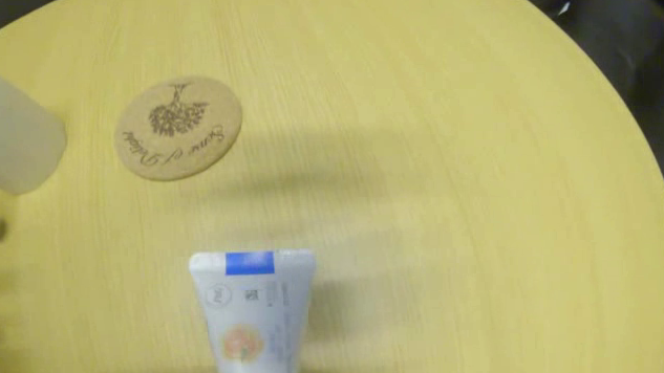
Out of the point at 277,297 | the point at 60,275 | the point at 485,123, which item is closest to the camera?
the point at 277,297

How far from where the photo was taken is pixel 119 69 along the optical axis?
25.3 cm

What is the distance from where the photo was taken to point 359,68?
261 mm

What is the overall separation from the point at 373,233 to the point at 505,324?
0.113m

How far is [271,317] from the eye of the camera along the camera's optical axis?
0.090 m

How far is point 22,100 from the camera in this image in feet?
0.529

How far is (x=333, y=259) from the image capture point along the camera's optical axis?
0.651ft

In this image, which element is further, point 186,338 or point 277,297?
point 186,338

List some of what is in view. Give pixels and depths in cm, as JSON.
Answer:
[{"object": "desktop", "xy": [426, 185], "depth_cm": 22.4}, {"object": "toothpaste tube", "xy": [252, 331], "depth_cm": 8.9}, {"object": "coaster", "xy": [178, 128], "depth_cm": 22.7}]

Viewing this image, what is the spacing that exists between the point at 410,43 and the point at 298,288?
27.3 cm

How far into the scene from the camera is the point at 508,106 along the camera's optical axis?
10.42 inches

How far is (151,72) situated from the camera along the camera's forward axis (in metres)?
0.251

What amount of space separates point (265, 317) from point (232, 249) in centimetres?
11.3

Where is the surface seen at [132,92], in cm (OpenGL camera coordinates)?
(-15.0, 9.8, -24.1)

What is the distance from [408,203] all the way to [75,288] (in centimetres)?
22.8

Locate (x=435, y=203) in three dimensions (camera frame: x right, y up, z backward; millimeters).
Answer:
(67, -9, -220)

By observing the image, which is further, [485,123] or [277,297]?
[485,123]

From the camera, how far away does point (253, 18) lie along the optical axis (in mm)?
282
